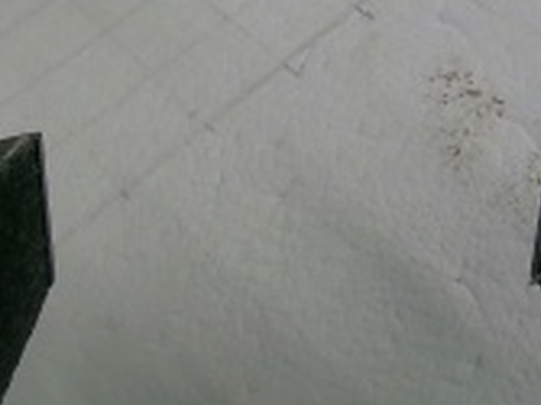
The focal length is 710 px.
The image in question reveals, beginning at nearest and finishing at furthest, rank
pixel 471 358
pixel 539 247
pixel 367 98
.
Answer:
pixel 539 247, pixel 471 358, pixel 367 98

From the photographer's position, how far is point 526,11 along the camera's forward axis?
6.51 inches

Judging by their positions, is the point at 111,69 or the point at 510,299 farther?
the point at 111,69

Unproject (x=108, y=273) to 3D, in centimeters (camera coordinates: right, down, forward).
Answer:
(-3.3, 1.4, 14.2)

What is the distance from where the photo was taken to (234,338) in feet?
0.441

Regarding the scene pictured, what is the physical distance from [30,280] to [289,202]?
0.066 metres

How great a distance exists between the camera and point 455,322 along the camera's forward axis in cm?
13.4

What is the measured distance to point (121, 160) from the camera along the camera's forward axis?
15.4 cm

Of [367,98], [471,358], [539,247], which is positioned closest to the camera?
[539,247]

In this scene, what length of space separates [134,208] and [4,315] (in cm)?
6.7

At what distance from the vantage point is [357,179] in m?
0.148

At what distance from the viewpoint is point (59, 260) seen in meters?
0.144

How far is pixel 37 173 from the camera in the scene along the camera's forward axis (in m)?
0.096

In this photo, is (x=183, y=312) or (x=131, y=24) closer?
(x=183, y=312)

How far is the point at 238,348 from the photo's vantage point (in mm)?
133

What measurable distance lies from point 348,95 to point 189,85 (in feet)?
0.120

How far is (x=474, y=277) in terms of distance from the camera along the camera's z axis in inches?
5.41

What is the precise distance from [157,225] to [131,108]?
3.1cm

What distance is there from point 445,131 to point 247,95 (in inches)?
1.73

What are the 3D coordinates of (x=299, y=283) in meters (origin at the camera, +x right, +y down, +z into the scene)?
(0.005, 0.015, 0.139)

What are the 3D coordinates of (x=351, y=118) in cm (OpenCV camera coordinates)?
(1.7, -1.9, 15.5)

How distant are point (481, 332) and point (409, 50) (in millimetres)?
66

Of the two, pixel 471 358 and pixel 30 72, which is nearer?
pixel 471 358
